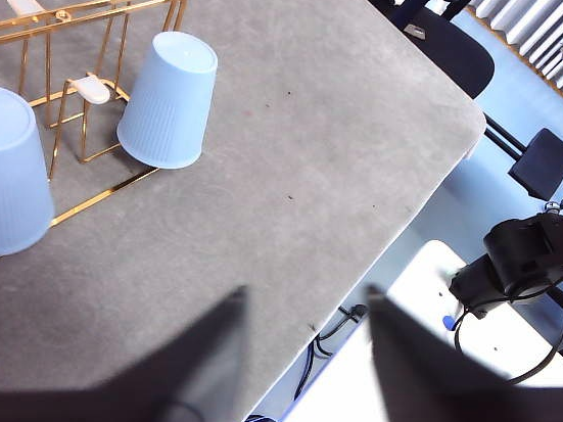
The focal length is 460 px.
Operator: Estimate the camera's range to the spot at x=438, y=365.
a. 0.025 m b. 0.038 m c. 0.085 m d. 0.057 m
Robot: c.
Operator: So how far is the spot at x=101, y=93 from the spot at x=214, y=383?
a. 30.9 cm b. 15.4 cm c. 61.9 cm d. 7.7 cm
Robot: a.
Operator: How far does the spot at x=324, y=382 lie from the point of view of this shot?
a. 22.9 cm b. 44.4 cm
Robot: b.
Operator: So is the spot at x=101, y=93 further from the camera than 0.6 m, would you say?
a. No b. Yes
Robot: a.
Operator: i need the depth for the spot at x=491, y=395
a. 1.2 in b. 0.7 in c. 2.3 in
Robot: c.
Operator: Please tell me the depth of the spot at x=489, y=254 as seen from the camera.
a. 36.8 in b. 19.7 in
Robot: b.
